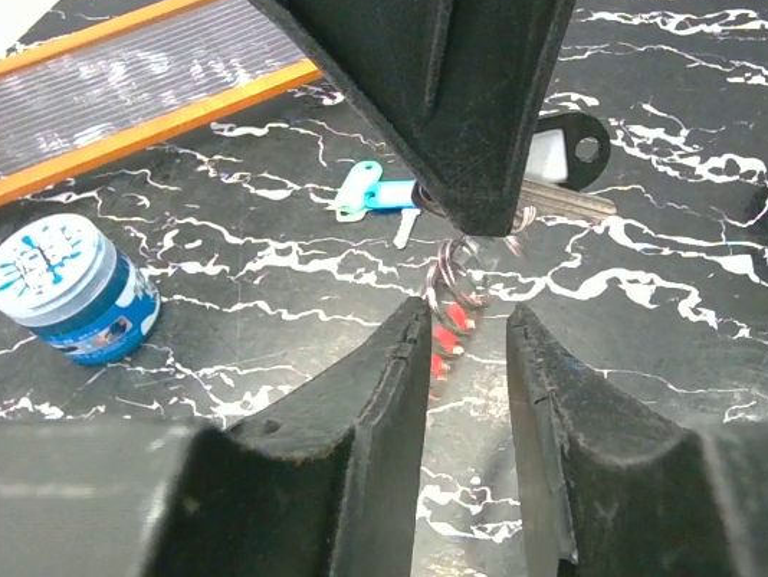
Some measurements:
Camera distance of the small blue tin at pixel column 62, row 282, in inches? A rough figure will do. That's 13 inches.
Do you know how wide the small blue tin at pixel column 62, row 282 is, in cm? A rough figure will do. The small blue tin at pixel column 62, row 282: about 6 centimeters.
